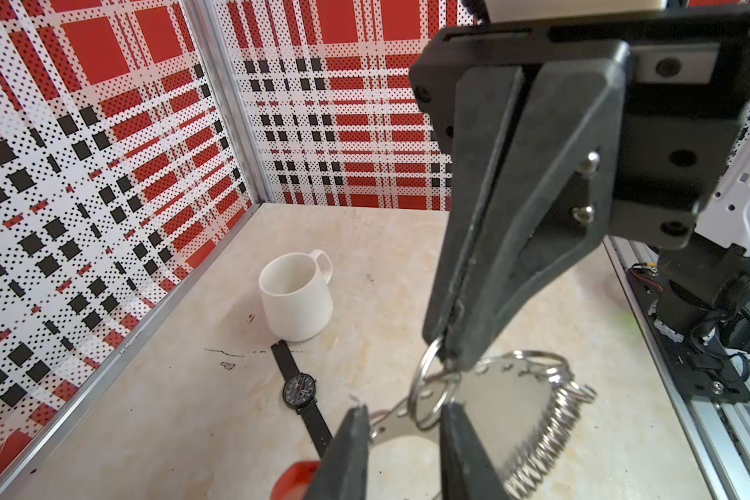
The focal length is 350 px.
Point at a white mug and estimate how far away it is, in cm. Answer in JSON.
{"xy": [295, 297], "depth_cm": 44.7}
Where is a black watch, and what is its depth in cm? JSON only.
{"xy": [300, 391], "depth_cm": 42.7}
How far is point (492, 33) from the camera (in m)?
0.12
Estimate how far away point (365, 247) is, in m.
0.64
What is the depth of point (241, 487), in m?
0.36
